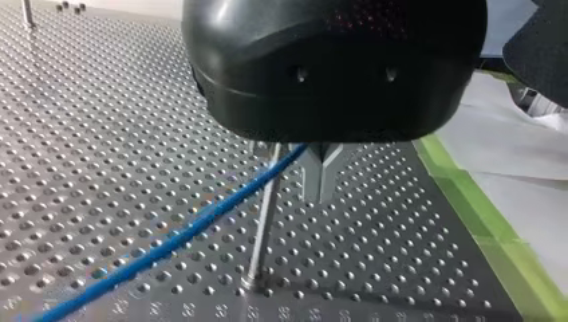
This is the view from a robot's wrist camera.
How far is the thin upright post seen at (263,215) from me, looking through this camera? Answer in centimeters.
About 24.3 centimeters
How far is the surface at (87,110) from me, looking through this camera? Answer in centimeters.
About 43.3 centimeters
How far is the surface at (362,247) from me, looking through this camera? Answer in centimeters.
About 32.6 centimeters
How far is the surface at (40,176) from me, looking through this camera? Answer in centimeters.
About 33.2 centimeters
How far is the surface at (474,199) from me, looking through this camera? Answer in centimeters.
About 41.7 centimeters
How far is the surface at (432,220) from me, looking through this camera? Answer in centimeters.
About 37.3 centimeters
